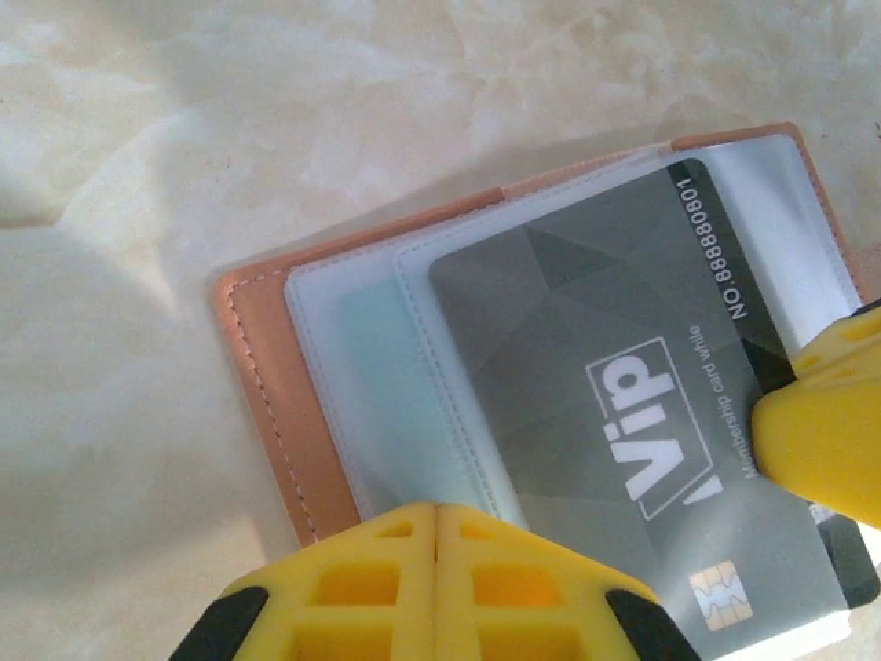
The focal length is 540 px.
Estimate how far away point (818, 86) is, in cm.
17.9
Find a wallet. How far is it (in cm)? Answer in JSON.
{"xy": [545, 351], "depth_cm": 9.6}
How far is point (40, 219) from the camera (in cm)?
8.9
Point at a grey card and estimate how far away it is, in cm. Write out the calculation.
Pixel: (620, 344)
Endpoints: (514, 485), (790, 372)
Apparent size = √((790 - 514)² + (485 - 372)²) = 298 px
Actual size ≈ 5.6 cm
Depth = focal length × actual size / apparent size = 540 × 5.6 / 298 = 10.1 cm
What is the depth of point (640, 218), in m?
0.100
